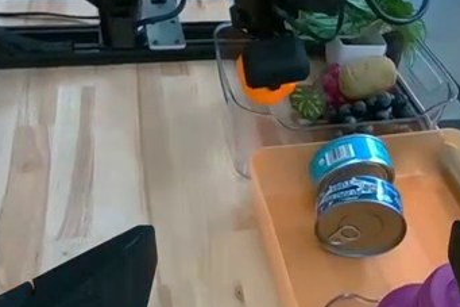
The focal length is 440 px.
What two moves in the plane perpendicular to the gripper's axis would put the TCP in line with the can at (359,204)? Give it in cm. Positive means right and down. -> [6.8, 10.9]
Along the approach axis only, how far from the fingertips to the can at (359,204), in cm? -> 26.1
